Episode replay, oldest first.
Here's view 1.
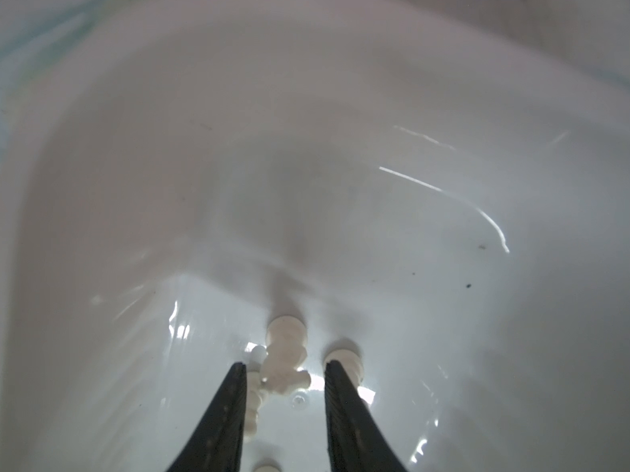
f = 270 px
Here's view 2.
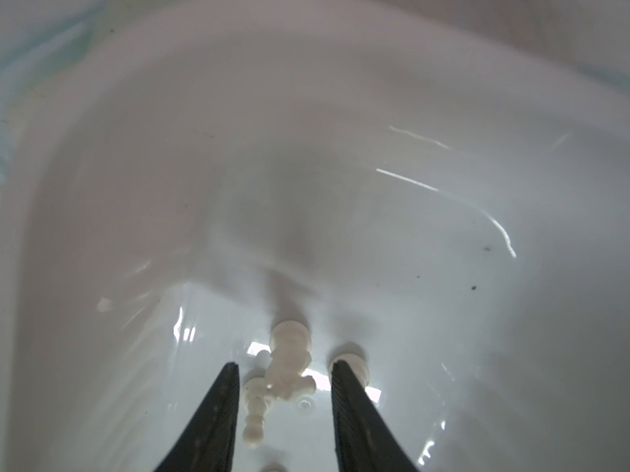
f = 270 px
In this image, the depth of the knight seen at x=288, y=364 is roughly 119mm.
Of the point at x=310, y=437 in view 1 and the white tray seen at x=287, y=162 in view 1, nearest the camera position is the white tray seen at x=287, y=162 in view 1.
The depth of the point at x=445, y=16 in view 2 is 98mm.
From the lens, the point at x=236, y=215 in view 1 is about 106mm away.
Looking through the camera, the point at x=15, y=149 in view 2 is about 93mm away.
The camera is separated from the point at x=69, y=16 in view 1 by 86mm.
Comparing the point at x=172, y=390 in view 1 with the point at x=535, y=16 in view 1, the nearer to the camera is the point at x=535, y=16 in view 1.
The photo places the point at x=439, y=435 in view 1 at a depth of 140mm.
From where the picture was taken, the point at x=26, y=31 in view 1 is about 85mm away.
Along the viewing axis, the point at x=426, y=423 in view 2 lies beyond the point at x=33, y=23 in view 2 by 55mm.
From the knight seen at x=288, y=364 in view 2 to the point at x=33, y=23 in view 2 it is 156mm.
